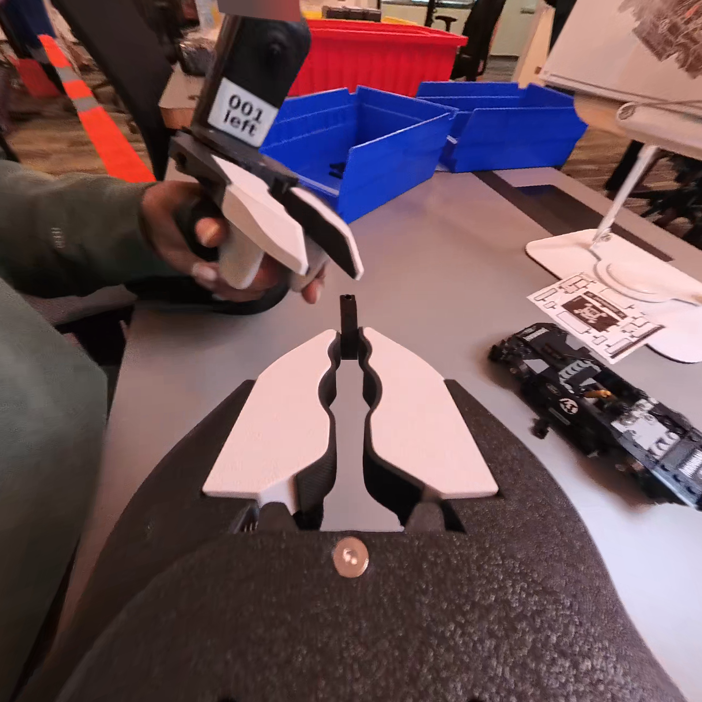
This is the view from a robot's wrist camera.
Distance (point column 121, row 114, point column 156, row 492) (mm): 4467
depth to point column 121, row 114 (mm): 3010
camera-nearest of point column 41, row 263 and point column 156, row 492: point column 156, row 492
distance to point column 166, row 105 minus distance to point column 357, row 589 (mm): 501
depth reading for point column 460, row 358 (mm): 283
